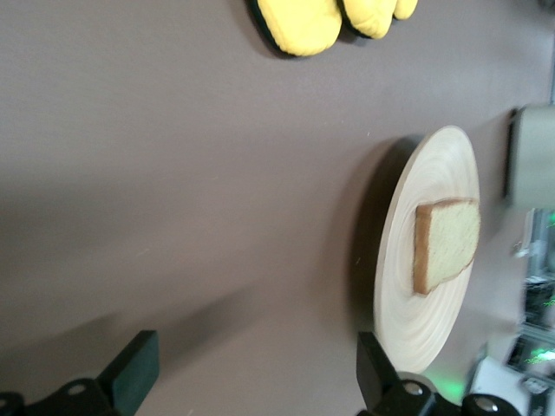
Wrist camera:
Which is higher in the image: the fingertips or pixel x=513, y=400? the fingertips
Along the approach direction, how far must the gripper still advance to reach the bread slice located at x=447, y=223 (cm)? 21.0 cm
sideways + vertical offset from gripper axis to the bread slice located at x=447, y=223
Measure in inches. 7.7 in right; 1.2 in up
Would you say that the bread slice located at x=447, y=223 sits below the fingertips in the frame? no
